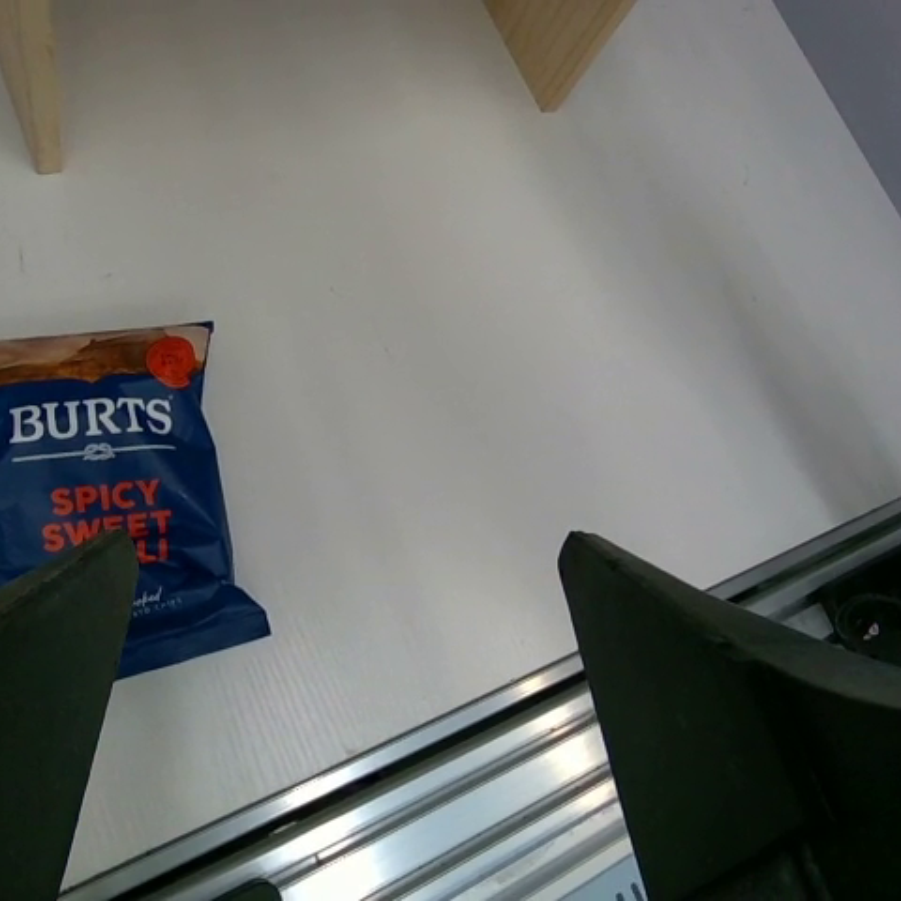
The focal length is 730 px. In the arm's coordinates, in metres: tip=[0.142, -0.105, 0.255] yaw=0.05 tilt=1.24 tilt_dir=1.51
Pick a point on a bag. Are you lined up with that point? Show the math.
Bag: at (83, 430)
Where the gripper would land, going straight down: (214, 654)
Gap right in the picture ~ -0.074 m
Gap up in the picture ~ 0.102 m
Picture right, in the arm's axes = (cos(yaw), sin(yaw)) = (cos(0.05), sin(0.05)) = (0.999, 0.050)
Picture up, in the arm's axes = (-sin(yaw), cos(yaw)) = (-0.050, 0.999)
Move = gap right * picture right + gap up * picture up = -0.074 * (0.999, 0.050) + 0.102 * (-0.050, 0.999) = (-0.079, 0.098) m
Goal = tip + move = (0.142, -0.105) + (-0.079, 0.098) = (0.063, -0.007) m
Distance to move = sqrt((-0.079)**2 + 0.098**2) = 0.126 m
Lined up (within 0.02 m)? 0.126 >= 0.02, so no
